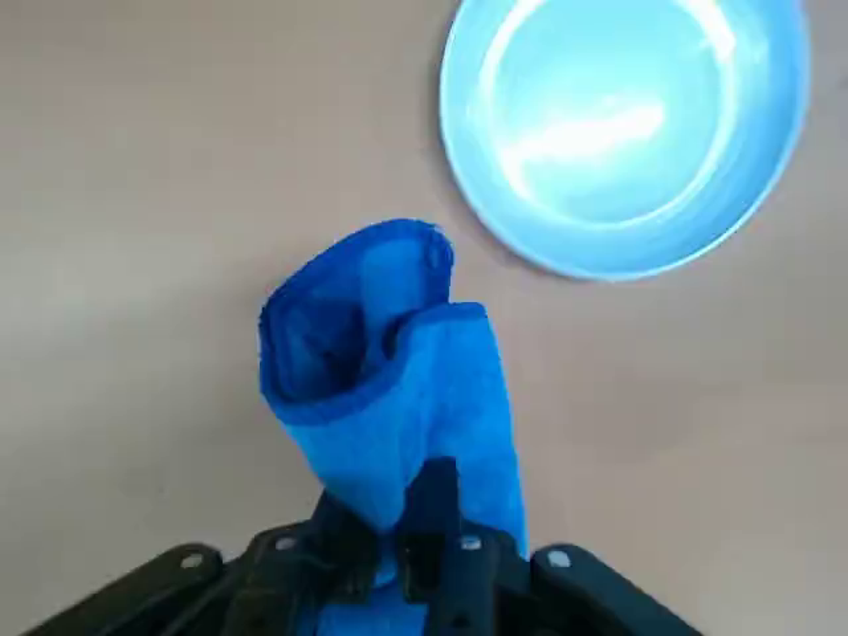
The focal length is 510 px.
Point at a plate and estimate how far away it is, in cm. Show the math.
Position in the image: (619, 131)
Endpoints: (444, 139), (796, 139)
Size in pixels = 796 − 444 = 352 px
Real size ≈ 19.2 cm
Distance from the camera = focal length × real size ÷ size in pixels = 510 × 19.2 ÷ 352 = 27.8 cm
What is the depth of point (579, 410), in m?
0.33
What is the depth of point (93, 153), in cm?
29.5
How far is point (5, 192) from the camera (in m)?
0.30
